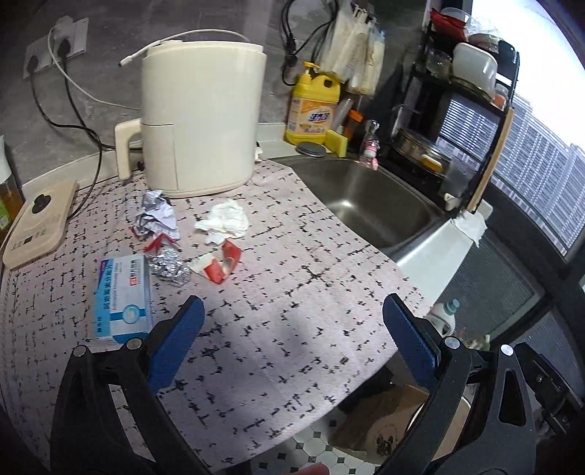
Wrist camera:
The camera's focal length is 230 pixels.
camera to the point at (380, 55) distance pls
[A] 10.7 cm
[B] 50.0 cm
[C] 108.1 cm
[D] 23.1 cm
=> [B] 50.0 cm
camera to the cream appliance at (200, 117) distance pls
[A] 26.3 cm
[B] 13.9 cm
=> [A] 26.3 cm
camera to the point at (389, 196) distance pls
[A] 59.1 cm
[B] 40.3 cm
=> [A] 59.1 cm
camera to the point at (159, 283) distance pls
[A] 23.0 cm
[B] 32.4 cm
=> [A] 23.0 cm
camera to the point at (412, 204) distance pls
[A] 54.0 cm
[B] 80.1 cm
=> [A] 54.0 cm
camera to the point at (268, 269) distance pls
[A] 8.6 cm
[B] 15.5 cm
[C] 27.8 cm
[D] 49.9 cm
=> [C] 27.8 cm
